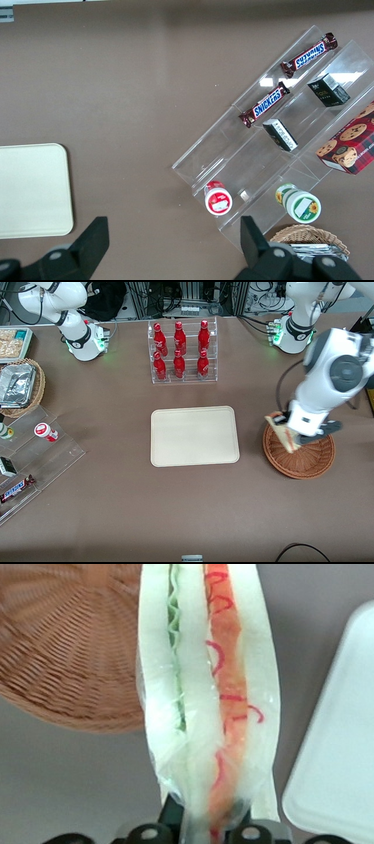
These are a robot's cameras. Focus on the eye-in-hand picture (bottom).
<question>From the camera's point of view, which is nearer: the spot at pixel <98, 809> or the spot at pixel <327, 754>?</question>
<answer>spot at pixel <327, 754></answer>
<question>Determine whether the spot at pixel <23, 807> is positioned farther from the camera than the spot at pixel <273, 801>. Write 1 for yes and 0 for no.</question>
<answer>1</answer>
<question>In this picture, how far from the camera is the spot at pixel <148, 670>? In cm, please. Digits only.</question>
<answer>15.2</answer>
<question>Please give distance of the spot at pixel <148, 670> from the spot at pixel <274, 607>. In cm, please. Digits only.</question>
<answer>28.9</answer>
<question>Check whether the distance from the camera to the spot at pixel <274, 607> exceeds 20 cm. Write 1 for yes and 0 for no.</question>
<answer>1</answer>
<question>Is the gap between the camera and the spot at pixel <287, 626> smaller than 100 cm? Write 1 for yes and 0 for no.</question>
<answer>1</answer>
